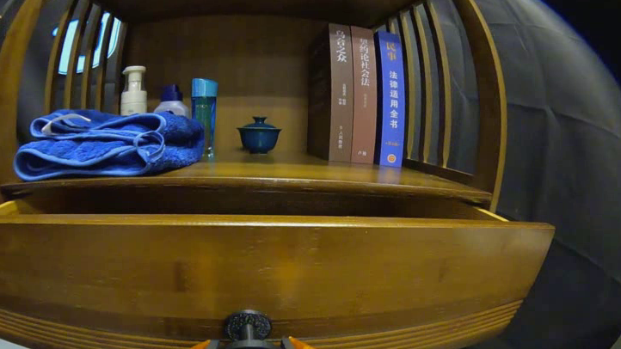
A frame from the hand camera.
Of the brown wooden drawer near (246, 272) and the tall blue tumbler near (204, 114), the one nearer the lens is the brown wooden drawer.
Of pixel (54, 93) and the white pump bottle near (133, 90), the one nearer the lens is pixel (54, 93).
Of pixel (218, 258) and pixel (270, 54), the one nearer the lens is pixel (218, 258).
Of the dark blue lidded ceramic cup near (259, 135) and pixel (139, 238), the one nearer the lens is pixel (139, 238).
Of pixel (438, 205) and the small blue-capped bottle near (171, 100), the one nearer the lens is pixel (438, 205).
The depth of pixel (127, 70) is 36.4 cm.
The estimated distance from the tall blue tumbler near (204, 114) to the dark blue lidded ceramic cup near (259, 135) is 9.3 cm.
Relative to the camera, pixel (372, 290) sits at a depth of 14.2 cm.
